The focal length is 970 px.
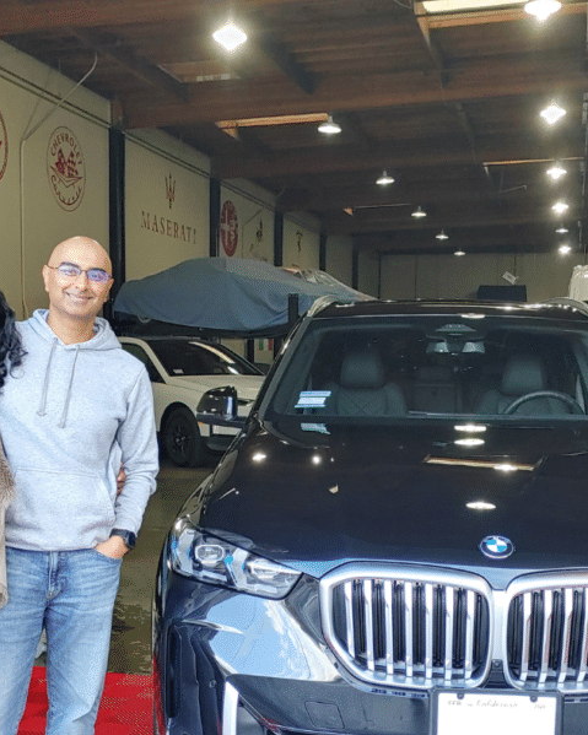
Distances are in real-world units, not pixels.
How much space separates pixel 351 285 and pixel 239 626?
26434 millimetres

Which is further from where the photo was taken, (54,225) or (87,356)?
(54,225)

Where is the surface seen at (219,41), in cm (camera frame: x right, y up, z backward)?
(-71, 310, -945)

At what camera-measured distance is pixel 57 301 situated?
233cm

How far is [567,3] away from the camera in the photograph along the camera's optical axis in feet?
32.3

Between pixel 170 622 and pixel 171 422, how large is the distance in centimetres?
824

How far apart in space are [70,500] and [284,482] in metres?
0.59

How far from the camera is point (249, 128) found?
617 inches

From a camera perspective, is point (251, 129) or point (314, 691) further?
point (251, 129)

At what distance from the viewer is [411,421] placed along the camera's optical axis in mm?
3214

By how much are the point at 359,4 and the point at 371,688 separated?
9.01 metres

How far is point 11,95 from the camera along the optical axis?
1078cm

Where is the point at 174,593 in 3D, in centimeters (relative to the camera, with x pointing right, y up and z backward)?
(-29, -55, -234)

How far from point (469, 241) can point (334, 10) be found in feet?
60.8

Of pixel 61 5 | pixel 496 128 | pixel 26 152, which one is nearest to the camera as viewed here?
pixel 61 5

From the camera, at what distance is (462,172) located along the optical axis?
18.4 meters

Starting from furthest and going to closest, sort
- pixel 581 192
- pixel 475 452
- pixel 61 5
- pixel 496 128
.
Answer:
pixel 581 192 > pixel 496 128 > pixel 61 5 > pixel 475 452

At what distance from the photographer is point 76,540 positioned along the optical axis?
89.4 inches

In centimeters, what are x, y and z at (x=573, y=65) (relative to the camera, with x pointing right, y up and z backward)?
(330, 355, -1152)

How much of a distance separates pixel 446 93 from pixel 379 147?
178 inches

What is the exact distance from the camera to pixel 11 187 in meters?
10.7

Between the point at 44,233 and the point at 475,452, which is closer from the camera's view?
the point at 475,452

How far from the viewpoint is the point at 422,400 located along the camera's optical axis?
342cm
